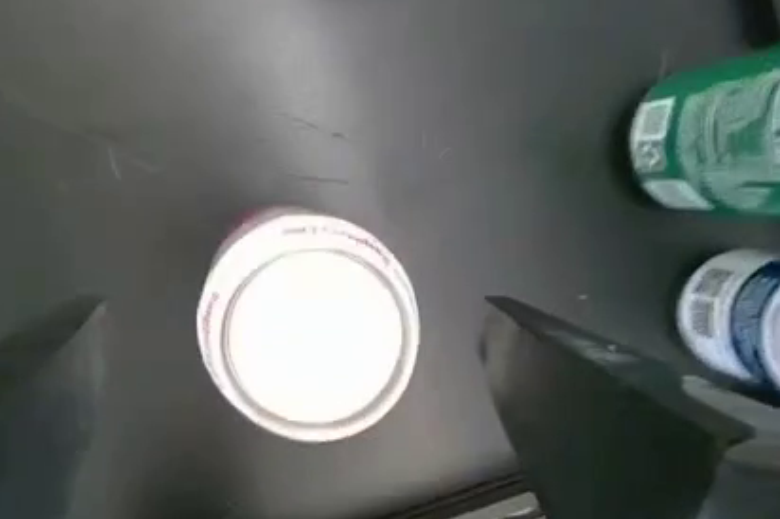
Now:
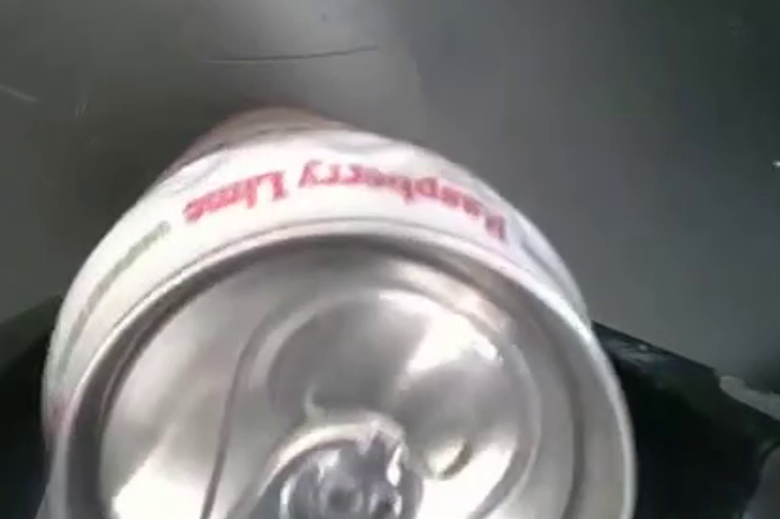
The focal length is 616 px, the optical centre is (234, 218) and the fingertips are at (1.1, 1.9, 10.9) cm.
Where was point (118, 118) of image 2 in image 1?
[202, 193]
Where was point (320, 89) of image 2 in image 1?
[325, 200]
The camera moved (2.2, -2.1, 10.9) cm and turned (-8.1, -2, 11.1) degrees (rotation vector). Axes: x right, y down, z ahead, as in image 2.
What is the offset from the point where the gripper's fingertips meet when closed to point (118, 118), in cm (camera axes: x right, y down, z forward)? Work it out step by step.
In image 1: (202, 193)
Lens distortion: small
Corrected for the turn = (202, 193) rotated by (8.1, 2, -11.1) degrees = (210, 110)
Parallax in x = 210 - 118 = 92 px
Pixels from centre = 210 - 234 = -24 px
Depth = (focal length * move right - pixels from centre * move ahead) / parallax = (616 * 2.2 - (-24) * 10.9) / 92 = (1355.2 - (-261.6)) / 92 = 1616.8 / 92 = 17.6 cm
Right of the camera = (x - centre x) * depth / focal length = (118 - 234) * 17.6 / 616 = -3.3 cm
Down from the camera = (y - centre y) * depth / focal length = (118 - 218) * 17.6 / 616 = -2.9 cm
From the fingertips = (right, down, depth) - fingertips = (-3.3, -2.9, 17.6) - (1.1, 1.9, 10.9) = (-4.4, -4.8, 6.7) cm
Would closing now pinch that exact spot? no
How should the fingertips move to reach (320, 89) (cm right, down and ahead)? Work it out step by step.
In image 1: (325, 200)
Lens distortion: small
Corrected for the turn = (325, 200) rotated by (8.1, 2, -11.1) degrees = (335, 92)
Parallax in x = 335 - 320 = 15 px
Pixels from centre = 335 - 234 = 101 px
Depth = (focal length * move right - pixels from centre * move ahead) / parallax = (616 * 2.2 - 101 * 10.9) / 15 = (1355.2 - 1100.9) / 15 = 254.3 / 15 = 17.0 cm
Right of the camera = (x - centre x) * depth / focal length = (320 - 234) * 17.0 / 616 = 2.4 cm
Down from the camera = (y - centre y) * depth / focal length = (89 - 218) * 17.0 / 616 = -3.6 cm
From the fingertips = (right, down, depth) - fingertips = (2.4, -3.6, 17.0) - (1.1, 1.9, 10.9) = (1.3, -5.5, 6.1) cm
Would closing now pinch that exact spot? no
